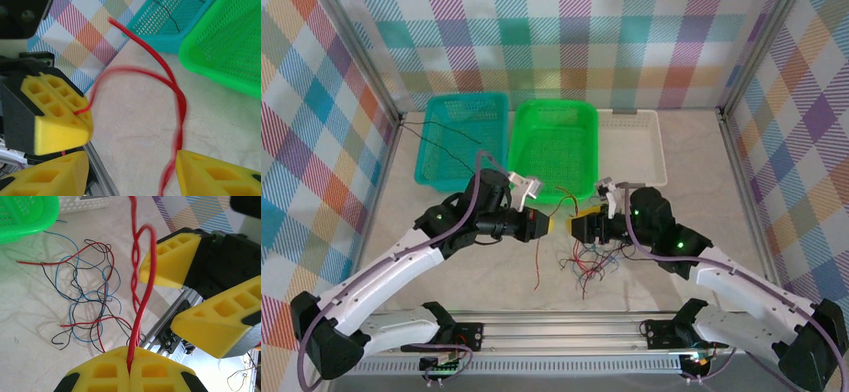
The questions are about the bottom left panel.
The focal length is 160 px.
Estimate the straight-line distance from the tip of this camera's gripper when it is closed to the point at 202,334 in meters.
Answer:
0.045

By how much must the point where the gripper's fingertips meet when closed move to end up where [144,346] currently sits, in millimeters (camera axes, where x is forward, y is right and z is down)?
(310, 41, 95)

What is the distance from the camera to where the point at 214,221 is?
57.9cm

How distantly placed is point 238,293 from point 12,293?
0.304 m

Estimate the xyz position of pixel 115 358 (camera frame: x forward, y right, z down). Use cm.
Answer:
(7.6, -0.6, 3.0)

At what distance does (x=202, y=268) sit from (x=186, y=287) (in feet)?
0.084

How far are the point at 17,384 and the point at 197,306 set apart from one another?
0.922 ft

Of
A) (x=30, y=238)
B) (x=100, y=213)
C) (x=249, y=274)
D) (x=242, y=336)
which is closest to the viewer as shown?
(x=242, y=336)

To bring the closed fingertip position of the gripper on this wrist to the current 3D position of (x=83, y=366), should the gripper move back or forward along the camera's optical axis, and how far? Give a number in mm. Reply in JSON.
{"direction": "back", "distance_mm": 25}

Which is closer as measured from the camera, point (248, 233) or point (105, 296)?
point (248, 233)

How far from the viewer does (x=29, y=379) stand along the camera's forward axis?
247 mm

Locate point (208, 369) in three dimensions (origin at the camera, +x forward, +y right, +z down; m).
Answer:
(0.548, 0.277, 0.258)

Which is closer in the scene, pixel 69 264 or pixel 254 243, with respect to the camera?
pixel 254 243

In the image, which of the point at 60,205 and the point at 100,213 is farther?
the point at 100,213

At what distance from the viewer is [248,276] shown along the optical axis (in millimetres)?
125

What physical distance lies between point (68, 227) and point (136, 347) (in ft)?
1.136

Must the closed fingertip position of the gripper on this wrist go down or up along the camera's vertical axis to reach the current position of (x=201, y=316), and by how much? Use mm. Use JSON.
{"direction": "up", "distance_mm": 22}

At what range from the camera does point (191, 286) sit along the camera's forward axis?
0.586ft

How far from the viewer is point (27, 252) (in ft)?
0.947

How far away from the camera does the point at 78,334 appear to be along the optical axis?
0.310m

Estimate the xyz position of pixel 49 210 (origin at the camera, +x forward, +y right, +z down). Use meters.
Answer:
(0.233, -0.115, -0.123)

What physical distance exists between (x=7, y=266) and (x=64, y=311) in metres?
0.121

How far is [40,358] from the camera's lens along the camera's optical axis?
0.262 meters

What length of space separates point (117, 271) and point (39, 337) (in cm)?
22.4

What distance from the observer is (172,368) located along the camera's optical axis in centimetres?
6.6

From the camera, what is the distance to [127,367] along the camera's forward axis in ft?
0.220

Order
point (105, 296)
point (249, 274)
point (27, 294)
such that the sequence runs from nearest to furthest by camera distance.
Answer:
point (249, 274) → point (27, 294) → point (105, 296)
